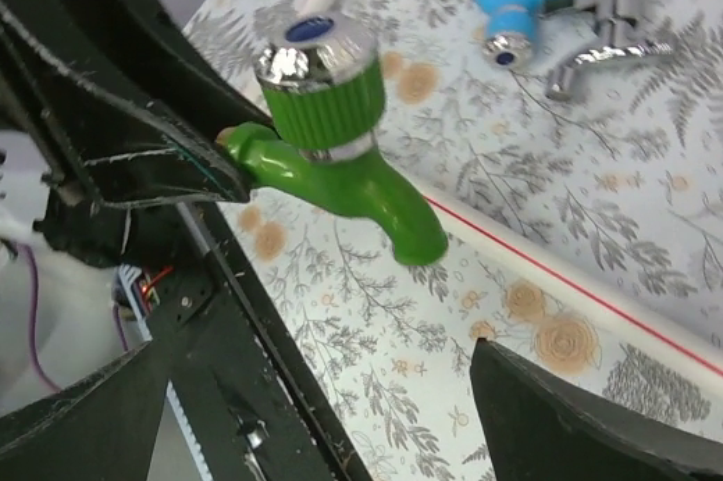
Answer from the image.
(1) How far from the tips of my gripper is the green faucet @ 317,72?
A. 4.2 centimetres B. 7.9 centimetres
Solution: B
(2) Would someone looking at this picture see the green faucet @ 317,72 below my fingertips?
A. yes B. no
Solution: B
